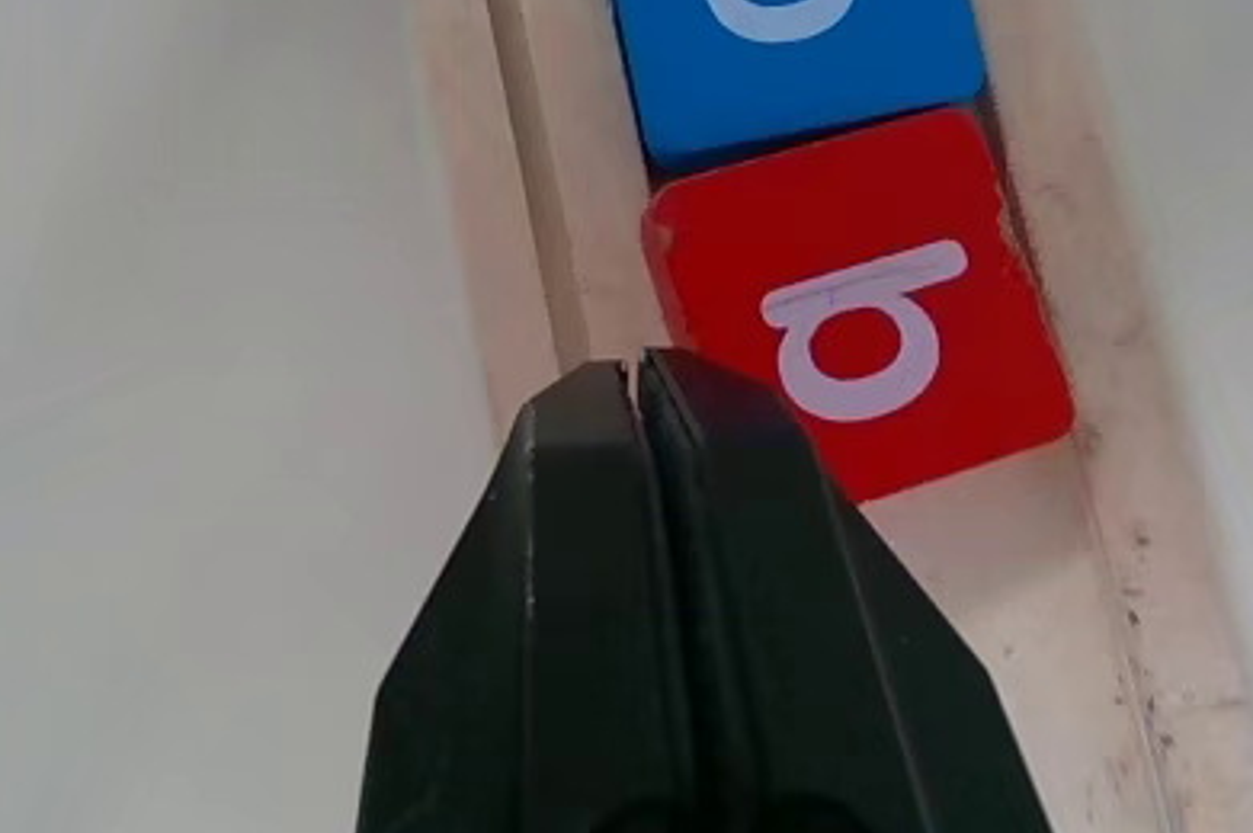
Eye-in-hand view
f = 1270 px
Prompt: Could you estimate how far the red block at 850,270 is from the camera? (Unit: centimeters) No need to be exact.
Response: 11 cm

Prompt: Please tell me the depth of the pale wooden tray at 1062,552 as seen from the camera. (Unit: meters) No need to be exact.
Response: 0.11 m

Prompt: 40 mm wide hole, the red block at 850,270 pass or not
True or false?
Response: true

